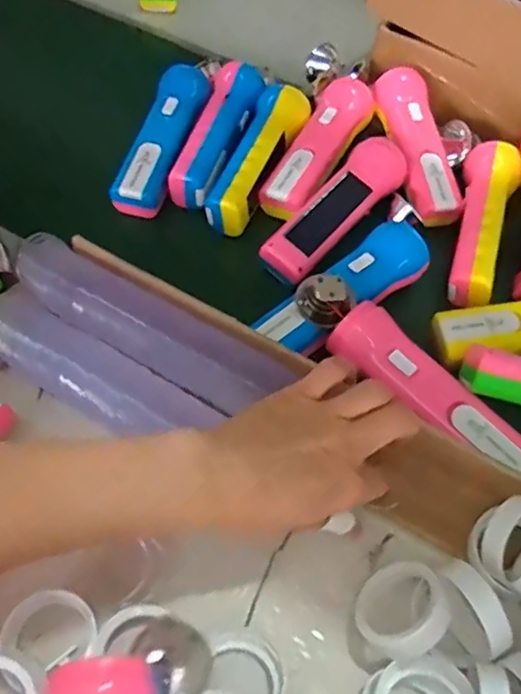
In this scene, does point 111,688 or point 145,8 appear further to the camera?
point 145,8

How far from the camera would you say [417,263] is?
0.49 meters

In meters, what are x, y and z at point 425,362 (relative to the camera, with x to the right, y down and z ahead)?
(0.116, 0.011, 0.446)

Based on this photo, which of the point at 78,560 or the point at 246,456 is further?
the point at 78,560

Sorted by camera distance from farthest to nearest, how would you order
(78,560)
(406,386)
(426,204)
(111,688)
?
(426,204) → (406,386) → (78,560) → (111,688)

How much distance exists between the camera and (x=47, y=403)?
1.492ft

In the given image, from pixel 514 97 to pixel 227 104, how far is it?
25.9 cm

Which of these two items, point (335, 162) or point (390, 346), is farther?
point (335, 162)

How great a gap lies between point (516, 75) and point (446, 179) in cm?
10.8

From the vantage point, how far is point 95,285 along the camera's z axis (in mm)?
453

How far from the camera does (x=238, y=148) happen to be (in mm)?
552

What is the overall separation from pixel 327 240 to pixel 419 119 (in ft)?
0.55

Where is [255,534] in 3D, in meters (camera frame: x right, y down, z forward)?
(-0.003, 0.102, 0.350)

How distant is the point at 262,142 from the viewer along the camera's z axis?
21.67 inches

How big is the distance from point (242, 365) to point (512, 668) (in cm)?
23.5

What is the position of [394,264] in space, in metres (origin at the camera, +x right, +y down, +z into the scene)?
(0.104, -0.064, 0.490)

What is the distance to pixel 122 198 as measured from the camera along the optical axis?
537 mm

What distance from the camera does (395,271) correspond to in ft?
1.61

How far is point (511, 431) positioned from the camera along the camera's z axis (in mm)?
427

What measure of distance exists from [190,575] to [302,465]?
0.11 m

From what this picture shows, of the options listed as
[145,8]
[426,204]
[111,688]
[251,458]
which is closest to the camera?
[111,688]

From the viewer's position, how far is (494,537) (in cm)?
37.0
